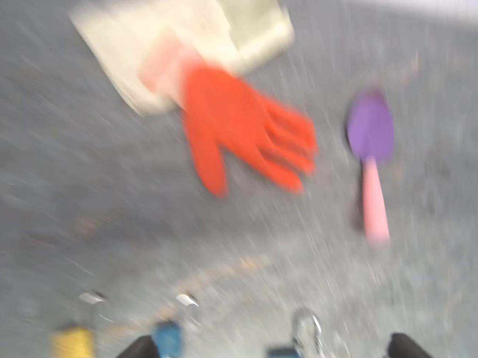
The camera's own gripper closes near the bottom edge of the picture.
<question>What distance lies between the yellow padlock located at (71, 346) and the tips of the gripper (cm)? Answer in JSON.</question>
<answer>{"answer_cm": 21.0}</answer>
